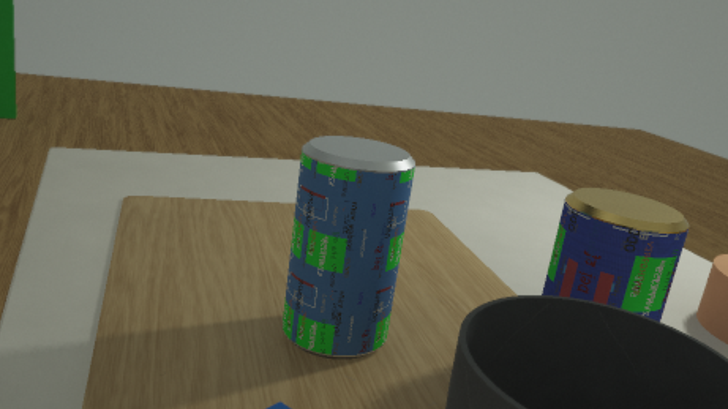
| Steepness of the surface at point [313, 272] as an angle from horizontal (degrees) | 90 |
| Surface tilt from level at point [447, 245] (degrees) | 0 |
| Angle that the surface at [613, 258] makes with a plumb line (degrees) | 0 |
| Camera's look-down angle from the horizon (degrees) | 17 |
